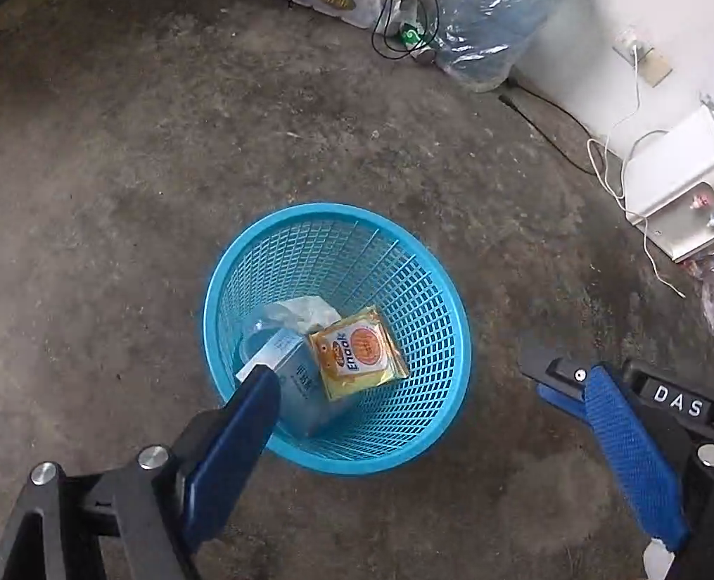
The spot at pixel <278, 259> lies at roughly 45 centimetres from the camera.
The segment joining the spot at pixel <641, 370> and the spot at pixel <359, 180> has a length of 63 centimetres.
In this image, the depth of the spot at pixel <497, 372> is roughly 68 centimetres.
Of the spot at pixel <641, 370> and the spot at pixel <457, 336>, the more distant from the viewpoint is the spot at pixel <457, 336>.
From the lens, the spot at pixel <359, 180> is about 72 centimetres away.
